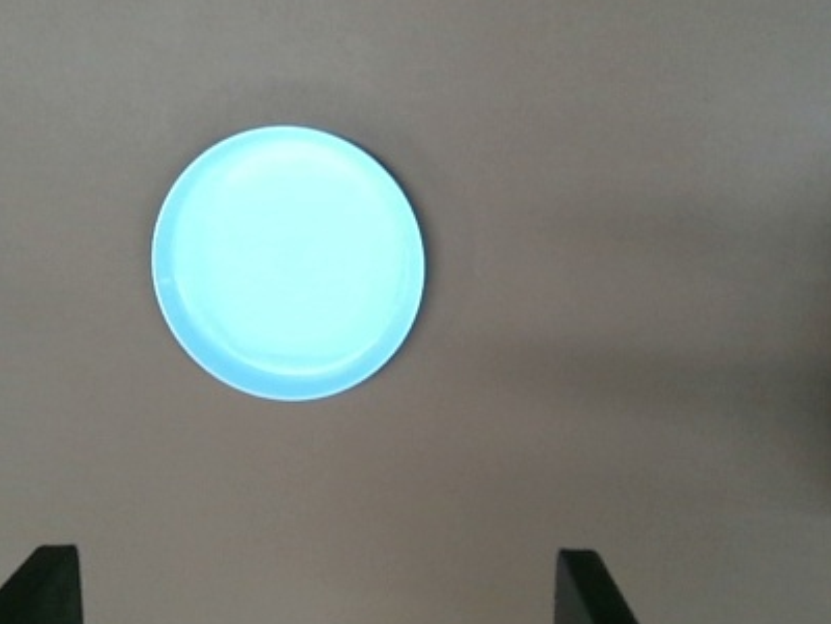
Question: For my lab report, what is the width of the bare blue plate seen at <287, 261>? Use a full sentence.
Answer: Side to side, the width of the bare blue plate seen at <287, 261> is about 7.3 inches.

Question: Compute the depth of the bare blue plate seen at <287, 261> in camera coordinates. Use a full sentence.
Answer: The depth at the bare blue plate seen at <287, 261> is 21.8 inches.

